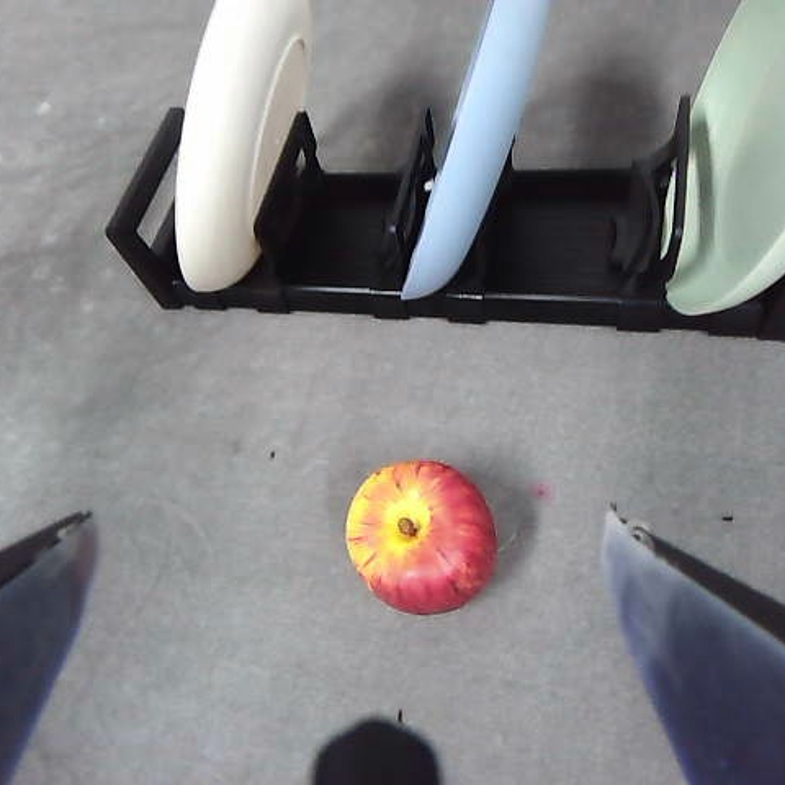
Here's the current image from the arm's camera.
The apple is approximately 70 millimetres in width.
